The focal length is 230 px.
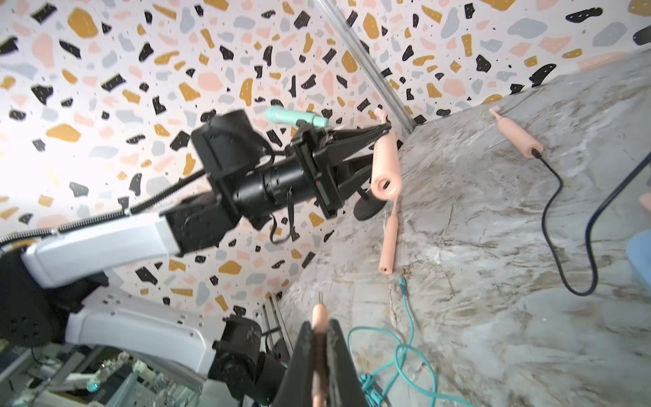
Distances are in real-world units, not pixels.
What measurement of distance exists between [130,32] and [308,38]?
470mm

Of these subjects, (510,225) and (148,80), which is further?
(148,80)

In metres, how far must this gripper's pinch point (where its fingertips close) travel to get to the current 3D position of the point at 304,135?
0.192

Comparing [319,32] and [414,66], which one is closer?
[414,66]

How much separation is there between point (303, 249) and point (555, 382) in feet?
2.006

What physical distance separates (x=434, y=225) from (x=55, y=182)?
852mm

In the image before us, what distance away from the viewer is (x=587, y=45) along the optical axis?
16.25 inches

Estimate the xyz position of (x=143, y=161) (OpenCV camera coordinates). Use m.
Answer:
(-0.465, -0.101, 0.600)

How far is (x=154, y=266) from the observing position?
0.615 metres

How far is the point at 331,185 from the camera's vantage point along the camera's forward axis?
253mm

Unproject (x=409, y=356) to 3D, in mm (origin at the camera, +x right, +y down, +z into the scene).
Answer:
(115, 185, 294)

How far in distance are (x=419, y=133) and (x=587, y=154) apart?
457mm

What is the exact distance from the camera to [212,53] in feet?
2.094

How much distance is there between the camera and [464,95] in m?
0.633

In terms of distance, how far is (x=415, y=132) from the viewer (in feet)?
2.488

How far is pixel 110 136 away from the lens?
22.62 inches

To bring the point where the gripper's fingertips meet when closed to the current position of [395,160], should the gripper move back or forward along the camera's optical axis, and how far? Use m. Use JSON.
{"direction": "forward", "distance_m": 0.109}

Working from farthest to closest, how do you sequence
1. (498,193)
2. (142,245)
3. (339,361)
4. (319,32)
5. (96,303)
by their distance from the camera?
(319,32) > (498,193) > (96,303) > (142,245) > (339,361)

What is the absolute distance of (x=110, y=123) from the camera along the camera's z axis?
0.574 metres

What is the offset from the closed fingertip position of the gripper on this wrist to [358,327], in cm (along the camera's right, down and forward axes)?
(6.3, 14.5, 28.9)

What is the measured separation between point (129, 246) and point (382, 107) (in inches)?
31.09

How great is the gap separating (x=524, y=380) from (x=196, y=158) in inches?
29.01

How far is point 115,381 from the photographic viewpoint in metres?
0.931

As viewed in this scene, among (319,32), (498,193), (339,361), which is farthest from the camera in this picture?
(319,32)

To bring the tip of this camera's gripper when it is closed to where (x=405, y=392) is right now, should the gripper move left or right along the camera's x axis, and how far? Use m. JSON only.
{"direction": "right", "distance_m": 0.100}

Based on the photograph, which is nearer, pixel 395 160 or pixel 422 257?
pixel 395 160

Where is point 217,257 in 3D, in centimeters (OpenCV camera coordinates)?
(-30.2, 15.0, 66.6)
